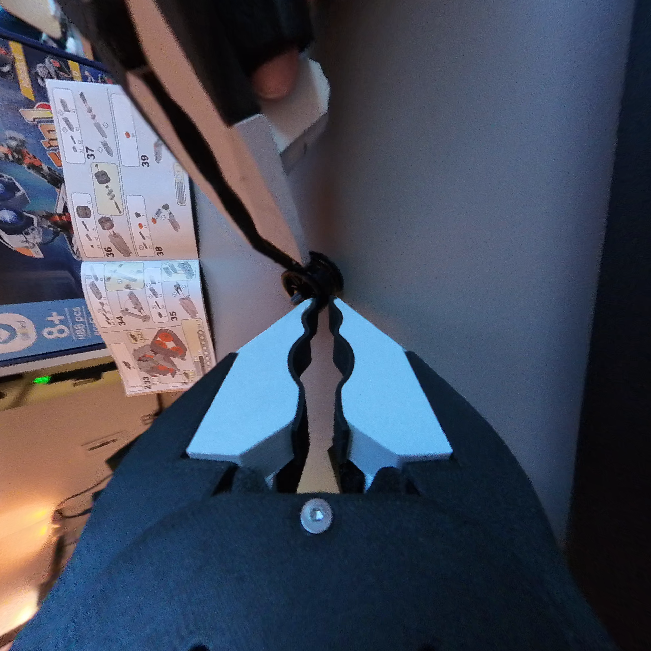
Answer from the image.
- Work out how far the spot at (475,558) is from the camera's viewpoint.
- 1.8 inches
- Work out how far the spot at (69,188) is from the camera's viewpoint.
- 11.7 inches
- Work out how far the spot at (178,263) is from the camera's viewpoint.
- 13.7 inches
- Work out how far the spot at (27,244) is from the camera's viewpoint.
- 11.4 inches
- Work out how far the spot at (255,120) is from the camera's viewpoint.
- 3.6 inches
